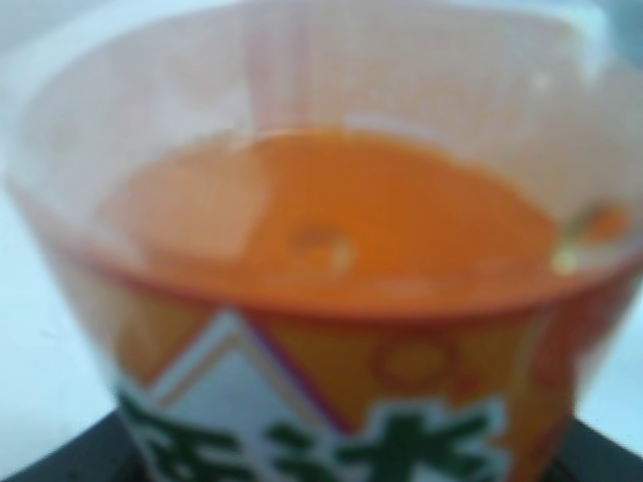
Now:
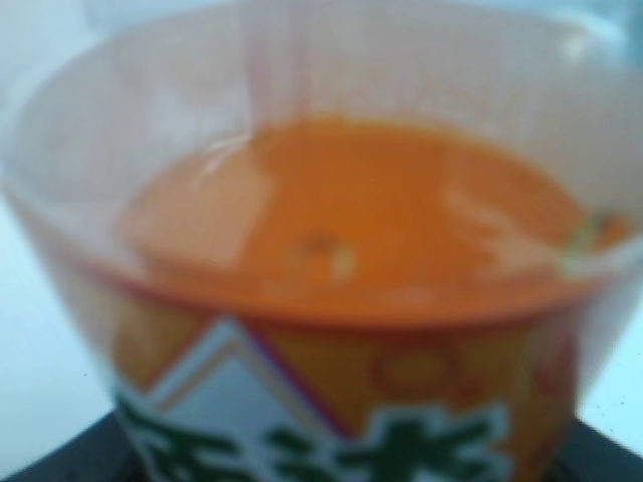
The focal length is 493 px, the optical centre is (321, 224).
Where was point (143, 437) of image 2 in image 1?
on the gripper
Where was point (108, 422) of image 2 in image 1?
on the gripper
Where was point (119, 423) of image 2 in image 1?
on the gripper
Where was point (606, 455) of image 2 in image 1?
on the gripper
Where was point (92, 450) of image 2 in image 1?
on the gripper
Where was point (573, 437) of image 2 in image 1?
on the gripper
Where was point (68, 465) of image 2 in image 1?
on the gripper
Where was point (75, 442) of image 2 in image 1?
on the gripper
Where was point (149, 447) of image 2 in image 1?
on the gripper
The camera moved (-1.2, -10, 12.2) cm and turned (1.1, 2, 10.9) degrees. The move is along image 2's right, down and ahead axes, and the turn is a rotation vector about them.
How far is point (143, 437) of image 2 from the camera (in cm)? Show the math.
Match in image 1: it moves with the camera, so can't triangulate
Depth by eye ≈ 7.8 cm
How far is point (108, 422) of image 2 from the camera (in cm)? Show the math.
Match in image 1: it moves with the camera, so can't triangulate
Depth by eye ≈ 8.0 cm
